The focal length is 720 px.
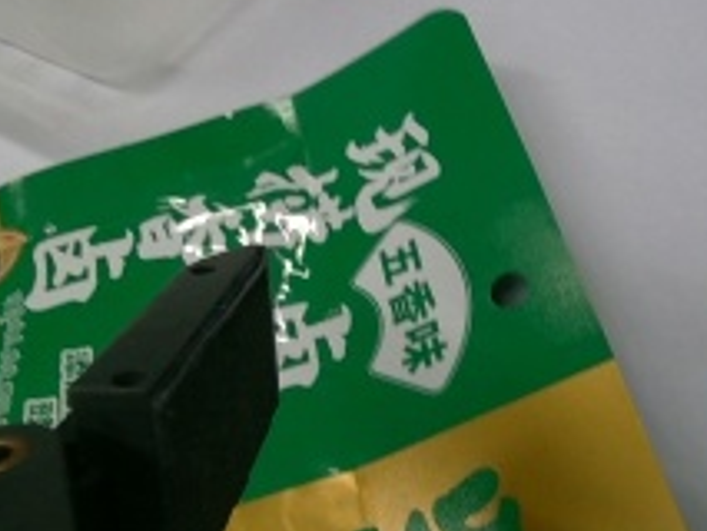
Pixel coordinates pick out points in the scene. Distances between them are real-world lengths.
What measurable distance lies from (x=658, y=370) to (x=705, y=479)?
0.074 ft

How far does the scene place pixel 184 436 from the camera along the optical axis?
7.3 centimetres

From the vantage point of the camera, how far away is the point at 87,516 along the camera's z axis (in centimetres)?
7.0

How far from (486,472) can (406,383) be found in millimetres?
24

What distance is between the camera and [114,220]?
18.5 centimetres

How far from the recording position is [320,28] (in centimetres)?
22.9

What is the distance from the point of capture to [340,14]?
0.754 ft

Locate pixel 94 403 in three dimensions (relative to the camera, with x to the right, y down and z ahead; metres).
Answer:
(-0.023, 0.012, 0.070)

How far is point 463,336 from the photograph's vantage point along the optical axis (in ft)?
0.454

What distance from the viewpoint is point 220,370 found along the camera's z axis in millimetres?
82

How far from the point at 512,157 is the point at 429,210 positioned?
2.1cm

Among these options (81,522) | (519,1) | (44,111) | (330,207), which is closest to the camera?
(81,522)

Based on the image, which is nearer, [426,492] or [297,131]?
[426,492]

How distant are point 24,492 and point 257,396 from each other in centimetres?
3.4

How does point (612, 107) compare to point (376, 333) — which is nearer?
point (376, 333)

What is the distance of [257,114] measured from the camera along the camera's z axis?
0.193 m

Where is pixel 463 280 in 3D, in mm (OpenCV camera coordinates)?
(22, 3, 145)

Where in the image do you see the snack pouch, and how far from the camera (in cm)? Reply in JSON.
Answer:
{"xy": [413, 340], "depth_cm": 14.3}
